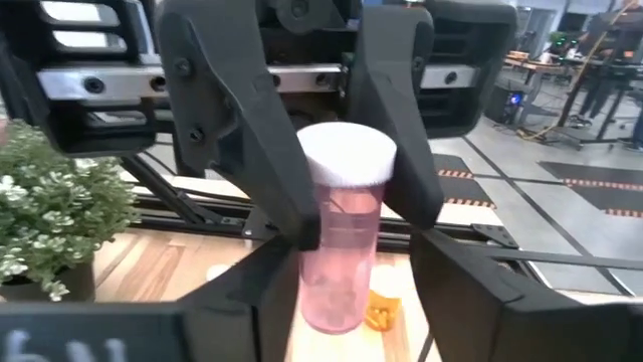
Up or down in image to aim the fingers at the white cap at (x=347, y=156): Up.
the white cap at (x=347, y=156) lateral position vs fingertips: Left by 0.5 centimetres.
